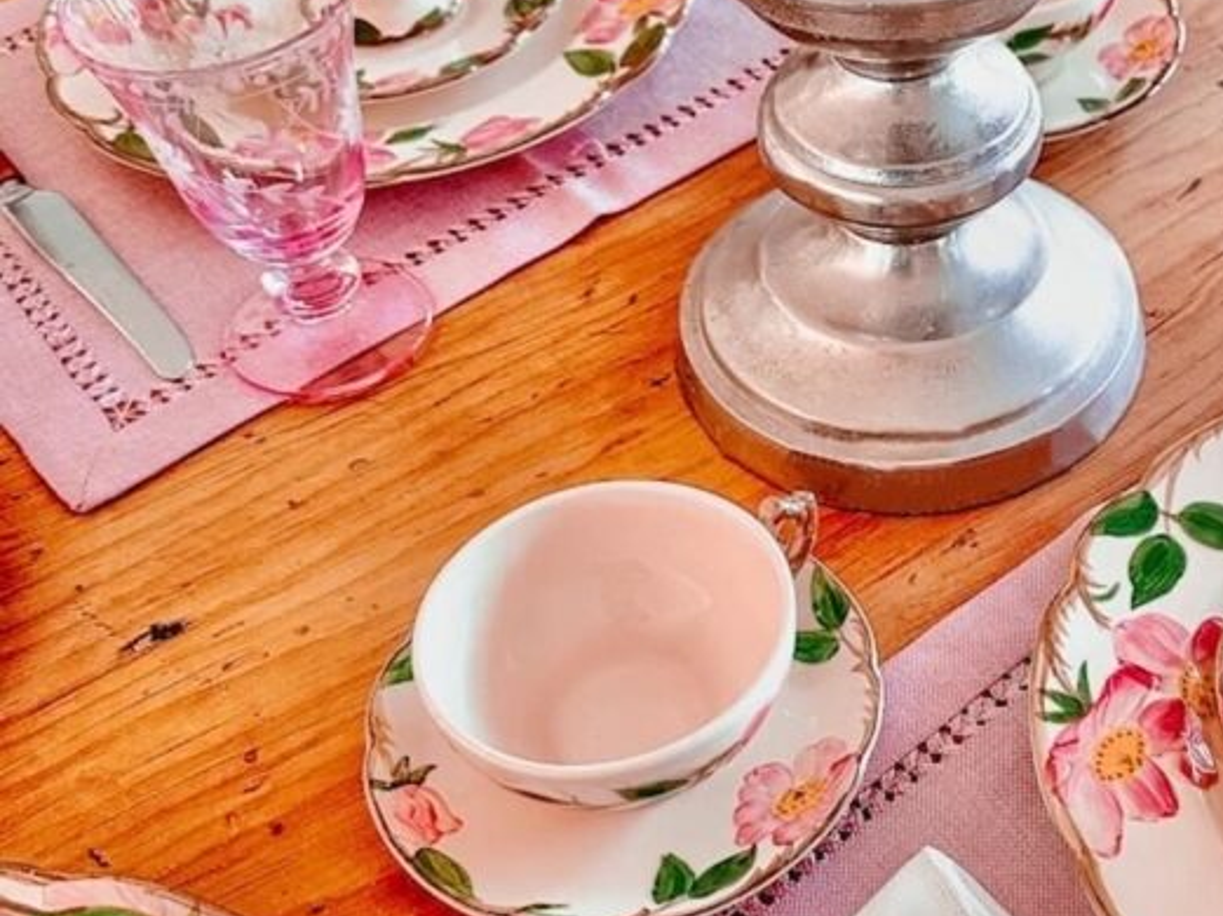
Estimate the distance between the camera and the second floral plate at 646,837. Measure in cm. I'd estimate 68.2 cm.
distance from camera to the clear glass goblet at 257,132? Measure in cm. I'd say 77.8 cm.
